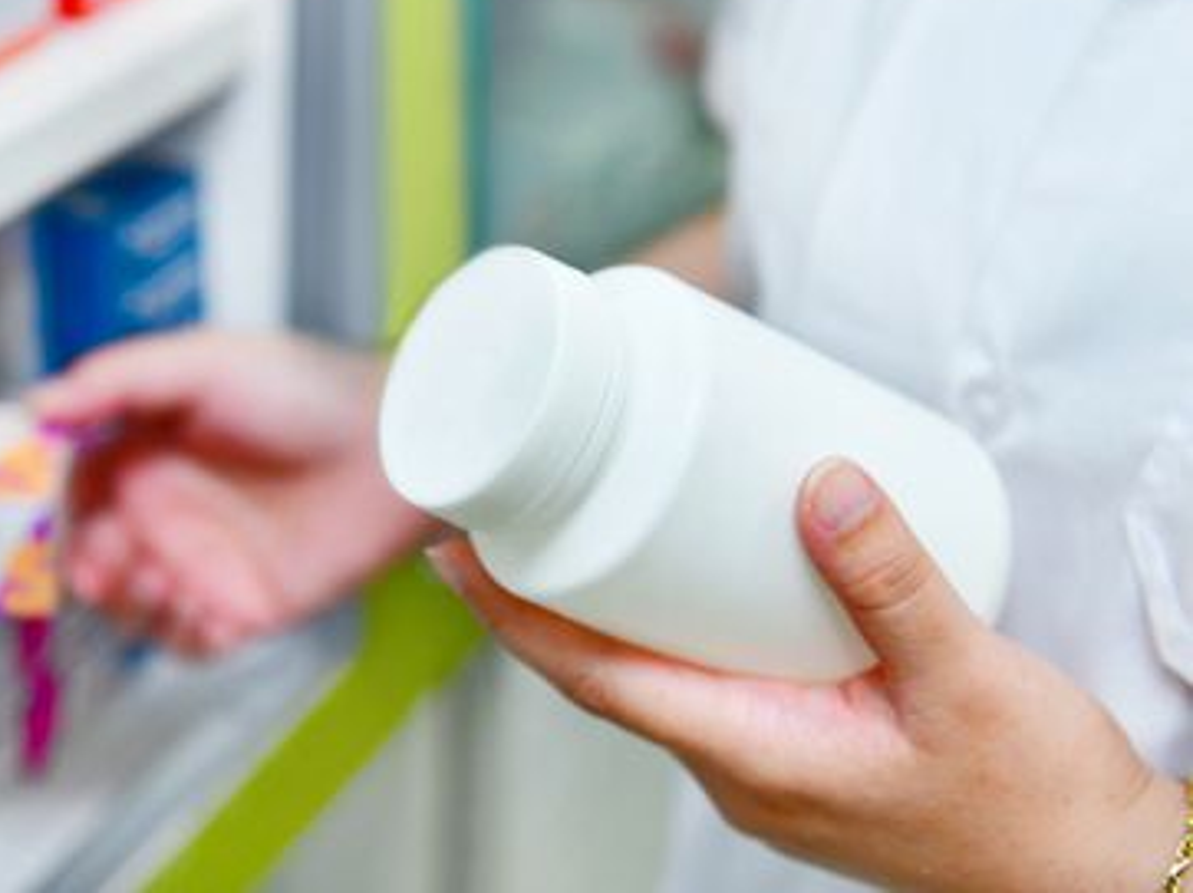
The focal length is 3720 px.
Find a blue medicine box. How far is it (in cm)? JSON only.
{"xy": [116, 258], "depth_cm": 93.4}
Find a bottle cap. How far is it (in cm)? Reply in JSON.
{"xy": [505, 393], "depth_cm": 66.4}
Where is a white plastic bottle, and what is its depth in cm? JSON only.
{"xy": [664, 459], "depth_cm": 66.5}
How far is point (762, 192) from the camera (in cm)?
81.2
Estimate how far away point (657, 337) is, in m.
0.673
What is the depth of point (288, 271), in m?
0.972
